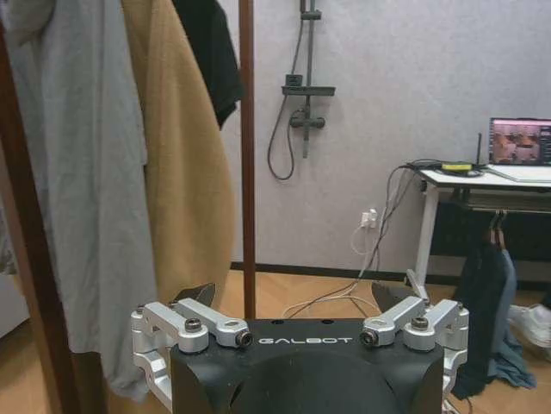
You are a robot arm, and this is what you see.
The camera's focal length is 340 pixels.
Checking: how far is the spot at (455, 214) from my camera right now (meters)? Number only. 1.76
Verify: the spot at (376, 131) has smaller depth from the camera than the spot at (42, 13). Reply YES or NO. NO.
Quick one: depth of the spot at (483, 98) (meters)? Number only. 1.77
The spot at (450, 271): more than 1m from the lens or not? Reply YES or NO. YES.
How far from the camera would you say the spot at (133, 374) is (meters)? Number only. 0.48
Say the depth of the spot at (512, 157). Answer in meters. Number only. 1.63
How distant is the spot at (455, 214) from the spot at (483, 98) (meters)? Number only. 0.62
